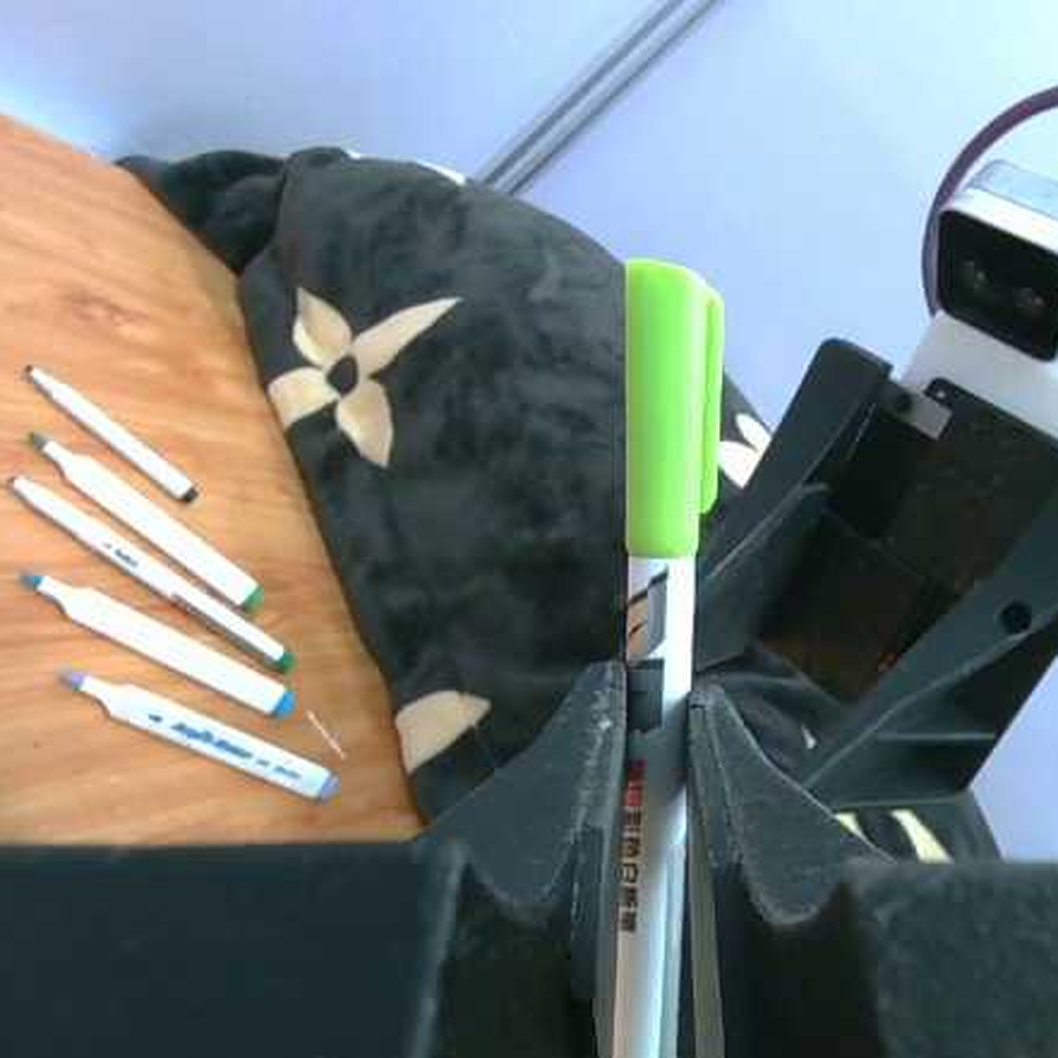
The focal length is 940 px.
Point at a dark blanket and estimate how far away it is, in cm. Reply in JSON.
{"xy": [437, 329], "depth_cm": 52.6}
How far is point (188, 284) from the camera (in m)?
0.572
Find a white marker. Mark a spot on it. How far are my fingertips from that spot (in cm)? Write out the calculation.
Where the fingertips would meet: pixel (657, 701), depth: about 14.9 cm
White marker: pixel (133, 706), depth: about 33.2 cm
Ahead = object depth - fingertip depth = 33.2 - 14.9 = 18.3 cm
Right of the fingertips: about -18.8 cm
Down from the fingertips: about 2.5 cm
Total distance = sqrt(ahead^2 + right^2 + down^2) = sqrt(18.3^2 + (-18.8)^2 + 2.5^2) = 26.4 cm
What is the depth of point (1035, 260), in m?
0.236
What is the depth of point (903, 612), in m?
0.281
